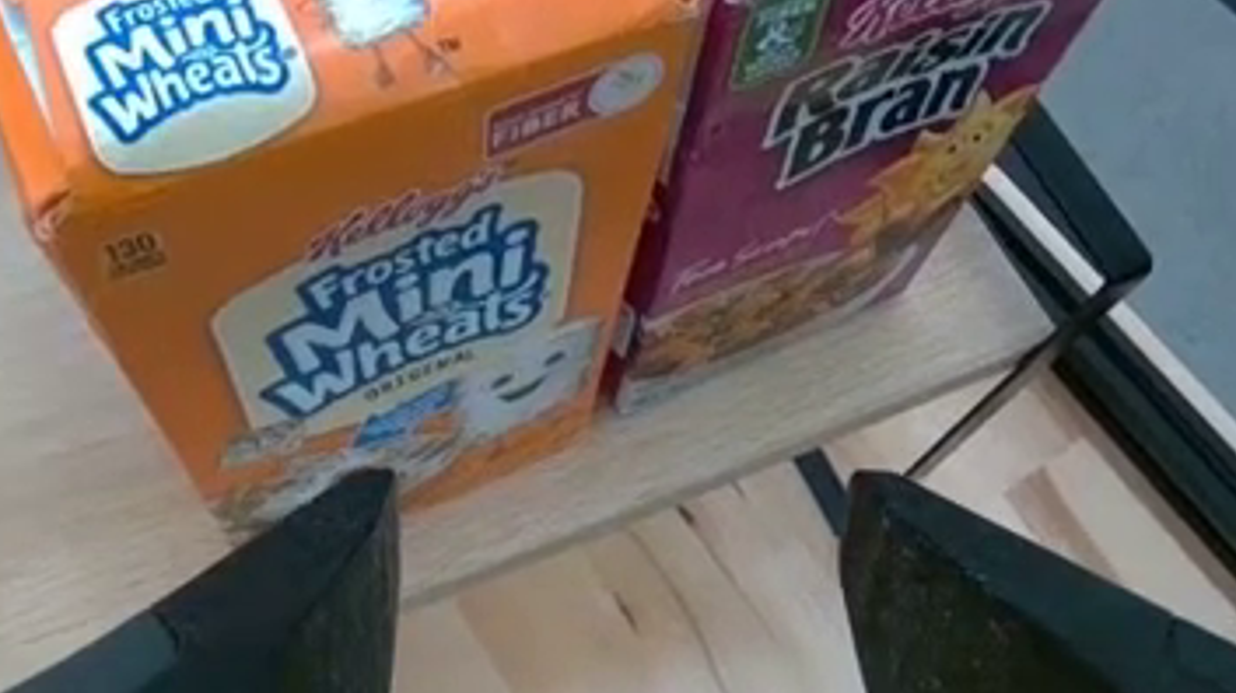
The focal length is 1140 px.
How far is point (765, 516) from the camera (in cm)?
38.4
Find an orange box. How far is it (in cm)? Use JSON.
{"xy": [334, 78], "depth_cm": 11.4}
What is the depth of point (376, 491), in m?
0.099
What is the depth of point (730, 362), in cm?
23.6
